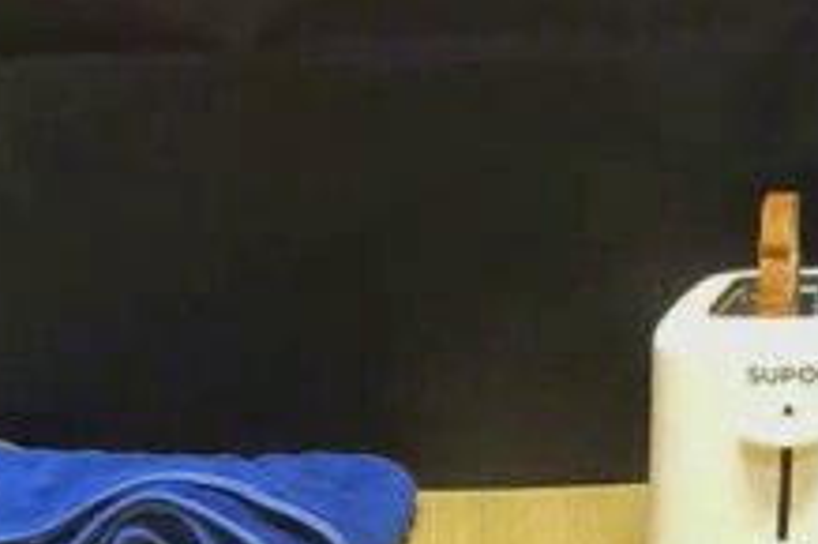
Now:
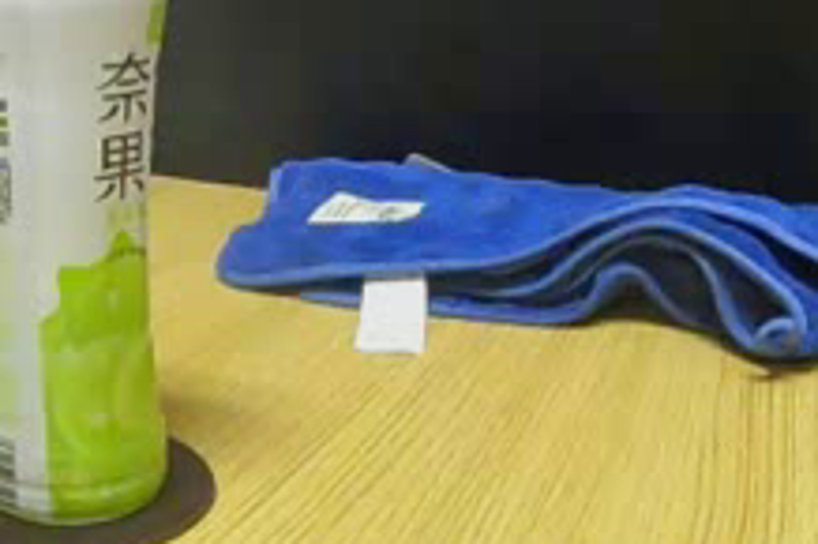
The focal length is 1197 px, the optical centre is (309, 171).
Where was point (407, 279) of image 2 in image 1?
out of view
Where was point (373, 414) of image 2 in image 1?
out of view
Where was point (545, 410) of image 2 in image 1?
out of view
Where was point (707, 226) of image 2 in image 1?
[190, 494]
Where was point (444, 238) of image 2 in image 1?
out of view
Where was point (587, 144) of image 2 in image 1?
[123, 413]
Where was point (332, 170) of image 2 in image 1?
out of view
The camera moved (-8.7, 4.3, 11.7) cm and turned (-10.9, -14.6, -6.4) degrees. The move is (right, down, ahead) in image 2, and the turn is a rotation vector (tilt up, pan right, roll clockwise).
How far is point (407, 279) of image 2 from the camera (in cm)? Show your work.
Match in image 1: out of view, so can't triangulate
Estimated depth: about 55.2 cm
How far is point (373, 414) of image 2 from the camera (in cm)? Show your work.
Match in image 1: out of view, so can't triangulate
Estimated depth: about 42.5 cm
